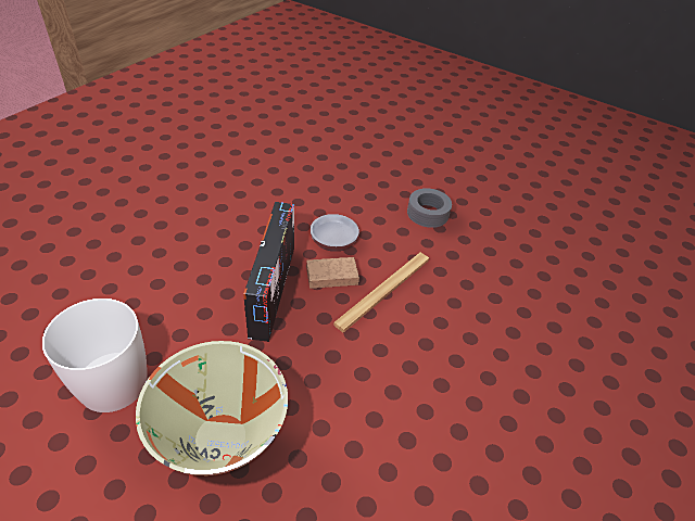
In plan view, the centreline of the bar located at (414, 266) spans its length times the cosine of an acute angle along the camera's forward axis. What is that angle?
38 degrees
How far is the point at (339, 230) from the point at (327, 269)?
2.9 inches
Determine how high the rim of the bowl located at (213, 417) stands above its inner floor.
2.2 inches
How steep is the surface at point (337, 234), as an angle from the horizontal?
0 degrees
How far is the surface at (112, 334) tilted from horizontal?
84 degrees
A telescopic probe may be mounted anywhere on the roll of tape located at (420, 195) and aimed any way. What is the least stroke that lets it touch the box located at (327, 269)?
4.2 inches
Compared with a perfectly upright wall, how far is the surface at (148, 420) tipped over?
22 degrees
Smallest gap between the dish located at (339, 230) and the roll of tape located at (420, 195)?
2.8 inches
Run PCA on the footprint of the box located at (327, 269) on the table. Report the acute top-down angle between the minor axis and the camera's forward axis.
9 degrees
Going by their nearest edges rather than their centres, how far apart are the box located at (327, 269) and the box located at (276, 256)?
0.7 inches
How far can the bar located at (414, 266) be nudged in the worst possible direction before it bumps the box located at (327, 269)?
0.7 inches
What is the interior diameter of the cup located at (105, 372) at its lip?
2.5 inches
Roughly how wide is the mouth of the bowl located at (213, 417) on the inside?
4.0 inches
